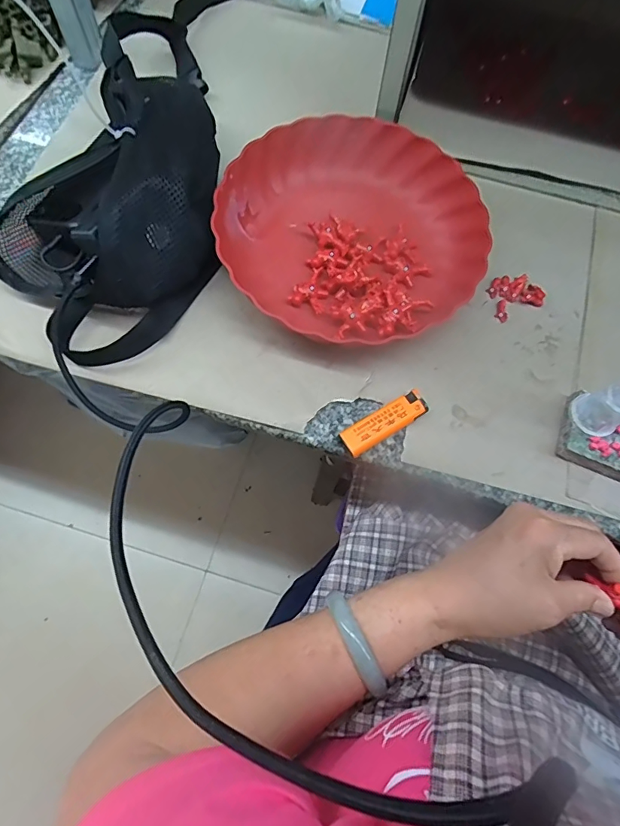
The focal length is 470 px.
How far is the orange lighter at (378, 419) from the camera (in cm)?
39.3
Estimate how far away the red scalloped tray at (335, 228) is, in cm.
43.2
